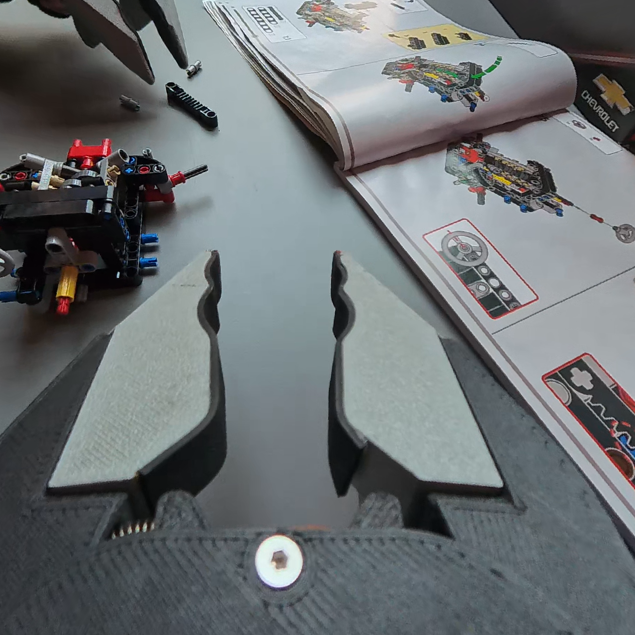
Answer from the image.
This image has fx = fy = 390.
Prompt: how far away is the open booklet at x=442, y=88 from the camera in this shot
Response: About 10.2 in.

Prompt: The beam at x=191, y=105 is how far from the camera?
Response: About 10.2 in.

Prompt: Quick one: depth of the spot at pixel x=515, y=600?
Response: About 2.0 in.

Prompt: At what distance from the camera does the spot at pixel x=265, y=393 appear?
Response: About 6.9 in.

Prompt: depth of the spot at pixel x=36, y=0
Response: About 10.6 in.

Prompt: Which is closer: the spot at pixel x=99, y=271, the spot at pixel x=596, y=8?
Response: The spot at pixel x=99, y=271.

Prompt: Which one is farther, camera-wise: the spot at pixel x=431, y=484 or the spot at pixel x=542, y=342?
Response: The spot at pixel x=542, y=342.

